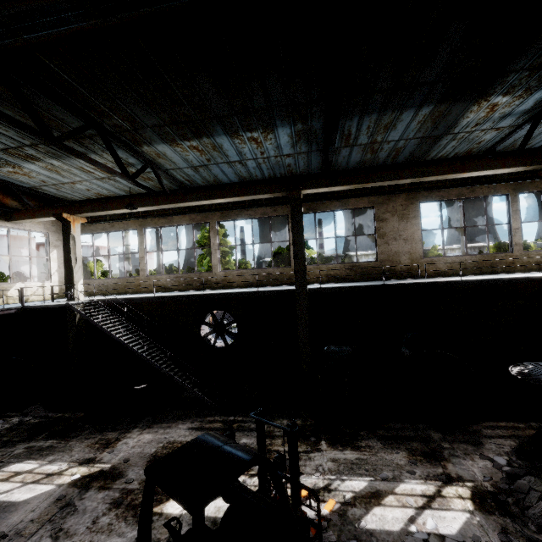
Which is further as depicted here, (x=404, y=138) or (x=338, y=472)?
(x=404, y=138)

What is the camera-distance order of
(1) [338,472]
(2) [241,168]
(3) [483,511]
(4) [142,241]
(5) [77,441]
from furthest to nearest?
1. (4) [142,241]
2. (2) [241,168]
3. (5) [77,441]
4. (1) [338,472]
5. (3) [483,511]

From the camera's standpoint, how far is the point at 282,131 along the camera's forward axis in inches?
369

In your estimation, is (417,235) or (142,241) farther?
(142,241)

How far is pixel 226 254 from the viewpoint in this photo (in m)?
31.1

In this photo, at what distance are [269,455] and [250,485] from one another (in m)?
1.08

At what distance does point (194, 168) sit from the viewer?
1190cm

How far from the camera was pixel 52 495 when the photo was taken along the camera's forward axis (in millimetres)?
6133

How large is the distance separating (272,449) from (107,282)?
1257 centimetres

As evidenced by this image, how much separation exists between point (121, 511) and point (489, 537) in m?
6.91

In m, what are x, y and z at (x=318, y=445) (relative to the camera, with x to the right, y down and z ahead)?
(1.28, 4.72, 7.35)

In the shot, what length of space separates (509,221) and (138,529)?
52.3ft

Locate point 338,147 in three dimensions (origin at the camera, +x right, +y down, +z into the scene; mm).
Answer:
(2682, -4909, 10797)

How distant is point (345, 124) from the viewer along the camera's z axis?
920 centimetres

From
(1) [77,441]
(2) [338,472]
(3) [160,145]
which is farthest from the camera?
(3) [160,145]

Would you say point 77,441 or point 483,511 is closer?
point 483,511

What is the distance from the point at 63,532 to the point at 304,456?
16.9ft

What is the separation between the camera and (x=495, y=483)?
5.71 metres

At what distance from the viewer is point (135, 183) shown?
9852mm

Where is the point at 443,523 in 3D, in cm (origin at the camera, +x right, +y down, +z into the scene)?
(312, 458, 491)

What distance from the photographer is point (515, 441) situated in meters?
7.00

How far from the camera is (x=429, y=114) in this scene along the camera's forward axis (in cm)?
888

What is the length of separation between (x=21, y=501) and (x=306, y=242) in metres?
26.1
